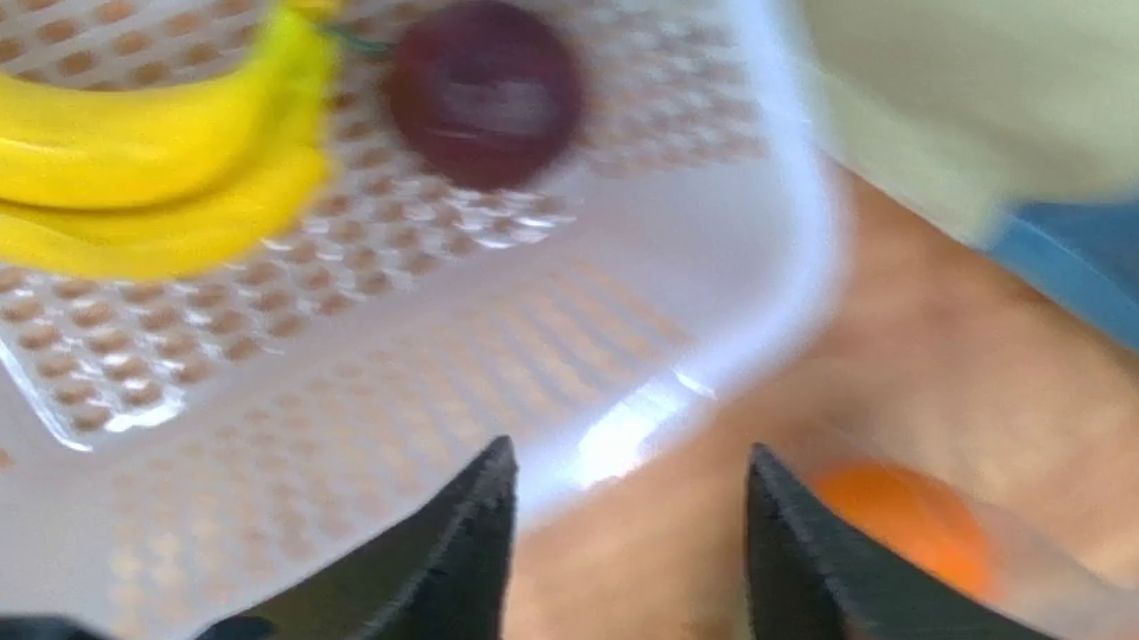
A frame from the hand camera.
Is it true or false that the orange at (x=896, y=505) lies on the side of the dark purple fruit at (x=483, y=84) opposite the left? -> True
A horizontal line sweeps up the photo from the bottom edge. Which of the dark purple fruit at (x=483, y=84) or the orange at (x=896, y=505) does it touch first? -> The orange
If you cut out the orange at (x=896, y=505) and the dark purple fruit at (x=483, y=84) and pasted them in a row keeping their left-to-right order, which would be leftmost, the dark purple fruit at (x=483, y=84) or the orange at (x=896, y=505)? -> The dark purple fruit
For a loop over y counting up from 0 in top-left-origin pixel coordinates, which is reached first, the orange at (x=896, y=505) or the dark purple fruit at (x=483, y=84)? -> The dark purple fruit
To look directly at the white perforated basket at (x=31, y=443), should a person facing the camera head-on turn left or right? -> Right
